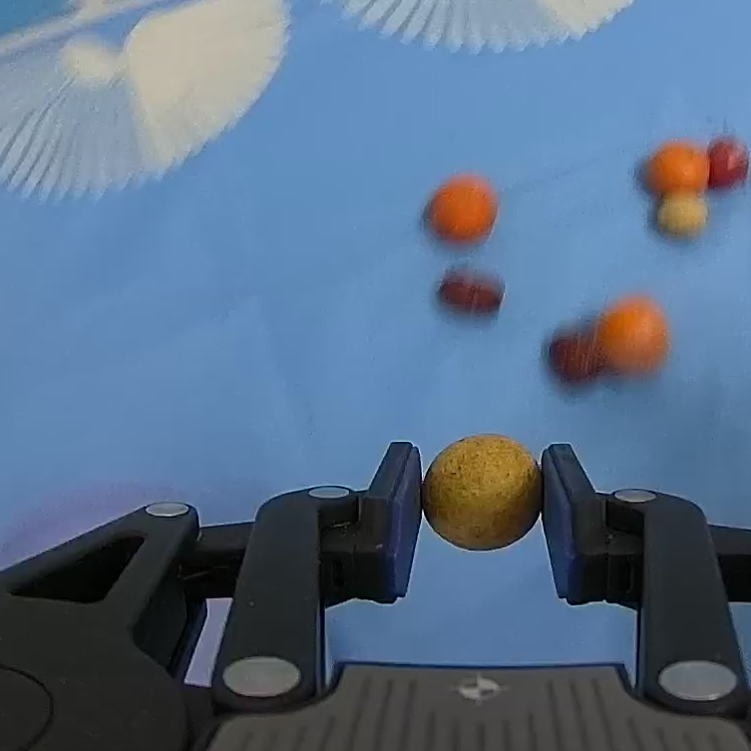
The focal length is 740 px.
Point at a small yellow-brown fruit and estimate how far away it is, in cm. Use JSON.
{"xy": [480, 491], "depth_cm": 13.0}
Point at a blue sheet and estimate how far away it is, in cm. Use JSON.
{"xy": [109, 374], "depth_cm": 37.1}
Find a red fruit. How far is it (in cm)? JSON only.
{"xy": [728, 163], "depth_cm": 42.8}
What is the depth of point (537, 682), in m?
0.06
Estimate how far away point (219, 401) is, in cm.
36.6
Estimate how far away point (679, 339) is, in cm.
38.5
